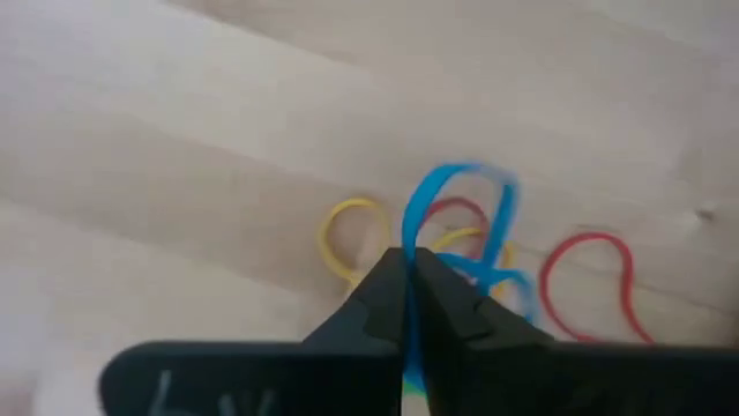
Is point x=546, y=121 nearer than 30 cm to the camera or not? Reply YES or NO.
YES
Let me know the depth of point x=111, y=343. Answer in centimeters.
15.9 cm
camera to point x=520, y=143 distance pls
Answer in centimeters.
14.4 cm
